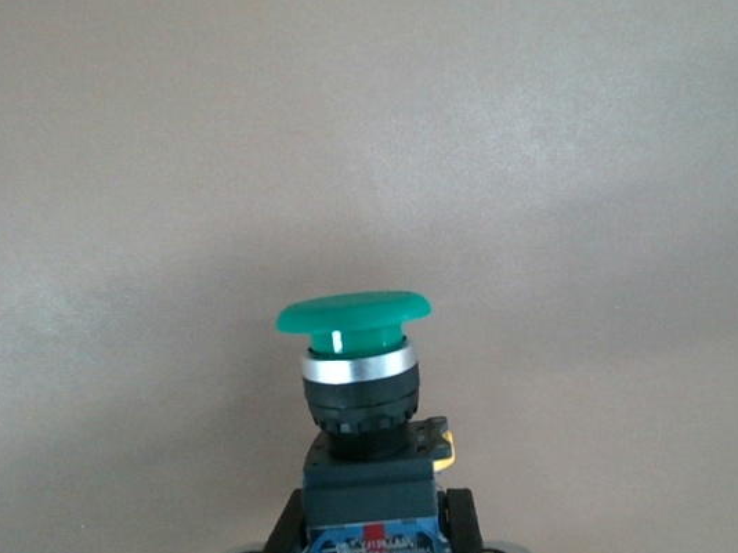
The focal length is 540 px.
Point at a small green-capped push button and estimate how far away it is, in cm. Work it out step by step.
Position in the image: (347, 325)
Opposite edges: (285, 332), (412, 319)
Size in pixels = √((412 - 285)² + (332 - 319)²) = 128 px
Actual size ≈ 3.1 cm
Distance from the camera = focal length × actual size / size in pixels = 540 × 3.1 / 128 = 13.1 cm
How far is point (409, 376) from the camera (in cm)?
13.5
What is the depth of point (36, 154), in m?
0.244
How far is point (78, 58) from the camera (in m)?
0.237
